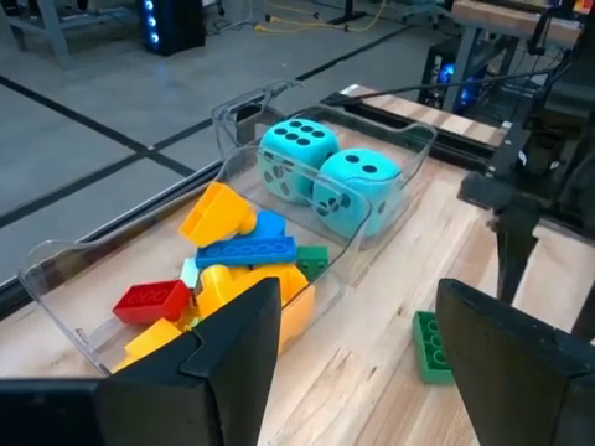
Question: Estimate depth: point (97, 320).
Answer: Roughly 0.392 m.

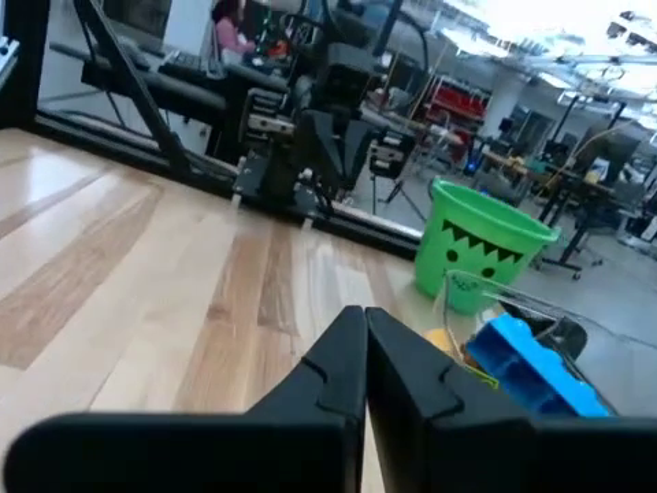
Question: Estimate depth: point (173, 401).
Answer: Roughly 0.279 m.

